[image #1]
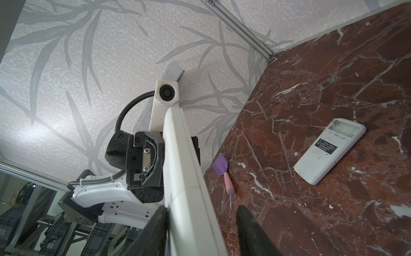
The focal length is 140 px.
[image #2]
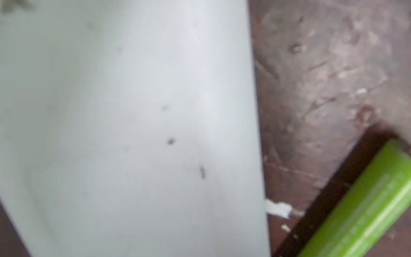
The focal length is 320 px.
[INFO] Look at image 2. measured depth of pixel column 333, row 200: 8.2cm
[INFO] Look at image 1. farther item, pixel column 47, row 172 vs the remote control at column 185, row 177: pixel column 47, row 172
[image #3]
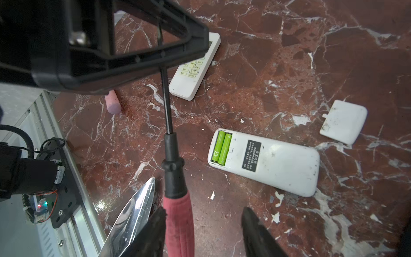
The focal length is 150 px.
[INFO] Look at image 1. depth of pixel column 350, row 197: 23.7cm
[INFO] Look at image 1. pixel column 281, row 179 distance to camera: 35.7cm
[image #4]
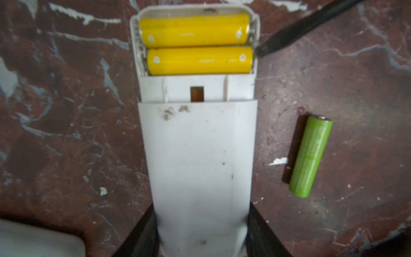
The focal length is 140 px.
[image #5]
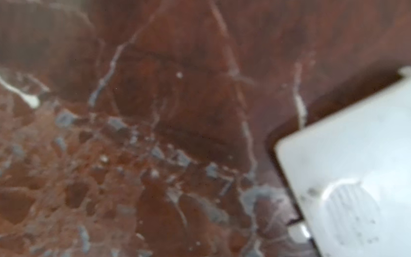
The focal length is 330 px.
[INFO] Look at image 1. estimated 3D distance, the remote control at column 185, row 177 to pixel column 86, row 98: 76.2cm
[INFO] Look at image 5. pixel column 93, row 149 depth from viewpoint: 7.4cm
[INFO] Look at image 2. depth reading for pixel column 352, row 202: 7.4cm
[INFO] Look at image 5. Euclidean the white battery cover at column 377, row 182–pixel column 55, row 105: 7.5cm
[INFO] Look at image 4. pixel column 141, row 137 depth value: 8.4cm
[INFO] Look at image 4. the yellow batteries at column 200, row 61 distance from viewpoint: 6.1cm
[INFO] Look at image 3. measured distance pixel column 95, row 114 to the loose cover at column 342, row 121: 46.9cm
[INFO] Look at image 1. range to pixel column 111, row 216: 39.6cm
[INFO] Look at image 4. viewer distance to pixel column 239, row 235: 8.2cm
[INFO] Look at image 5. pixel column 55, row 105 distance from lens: 6.9cm
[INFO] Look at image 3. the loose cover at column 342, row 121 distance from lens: 18.9cm
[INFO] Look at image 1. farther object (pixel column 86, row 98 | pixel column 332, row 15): pixel column 86, row 98
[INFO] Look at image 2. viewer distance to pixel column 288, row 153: 7.6cm
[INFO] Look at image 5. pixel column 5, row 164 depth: 7.0cm
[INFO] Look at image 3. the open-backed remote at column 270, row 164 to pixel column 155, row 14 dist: 18.3cm
